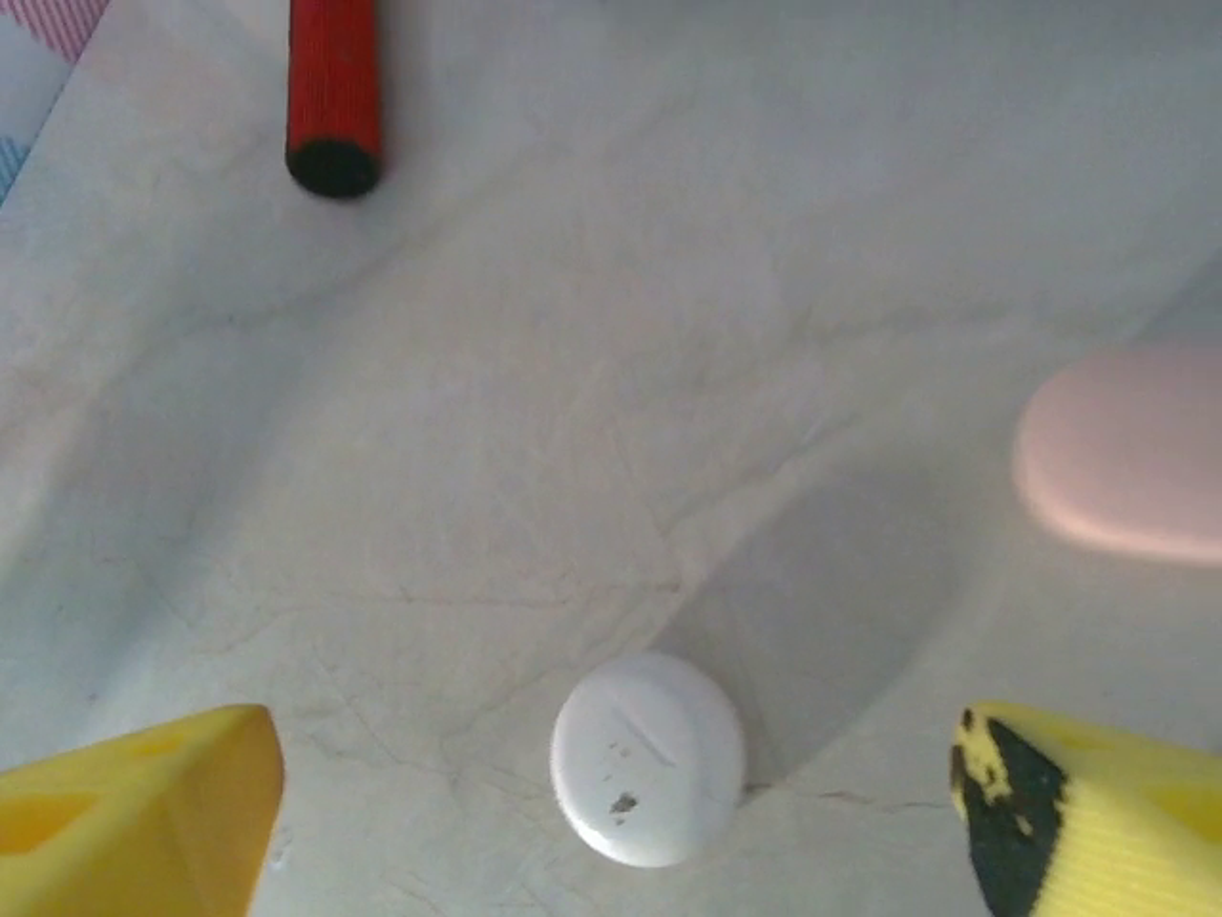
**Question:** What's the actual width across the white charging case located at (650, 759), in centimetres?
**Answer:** approximately 4.9 centimeters

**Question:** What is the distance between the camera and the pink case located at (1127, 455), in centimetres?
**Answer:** approximately 14.7 centimeters

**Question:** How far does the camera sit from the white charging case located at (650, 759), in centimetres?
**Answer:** approximately 18.2 centimeters

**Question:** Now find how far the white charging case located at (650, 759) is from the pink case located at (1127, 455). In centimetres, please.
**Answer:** approximately 12.3 centimeters

